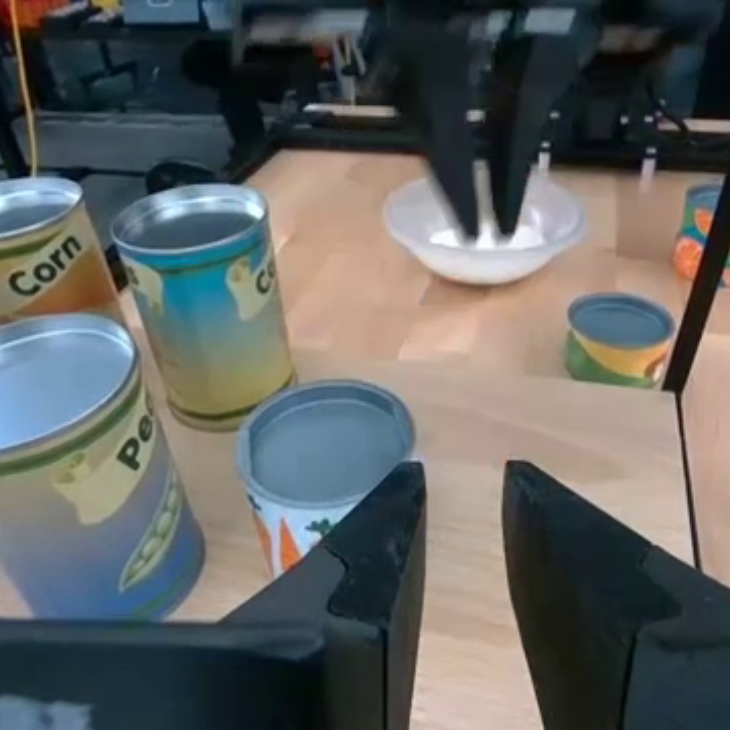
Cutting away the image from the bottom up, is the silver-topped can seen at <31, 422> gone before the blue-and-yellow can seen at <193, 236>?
yes
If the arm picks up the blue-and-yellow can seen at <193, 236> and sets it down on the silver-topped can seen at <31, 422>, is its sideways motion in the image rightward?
no
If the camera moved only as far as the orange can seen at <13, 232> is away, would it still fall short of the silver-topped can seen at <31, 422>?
no
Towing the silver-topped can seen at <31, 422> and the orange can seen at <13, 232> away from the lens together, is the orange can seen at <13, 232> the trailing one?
no
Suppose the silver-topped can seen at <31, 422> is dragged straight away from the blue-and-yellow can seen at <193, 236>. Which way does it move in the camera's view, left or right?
left
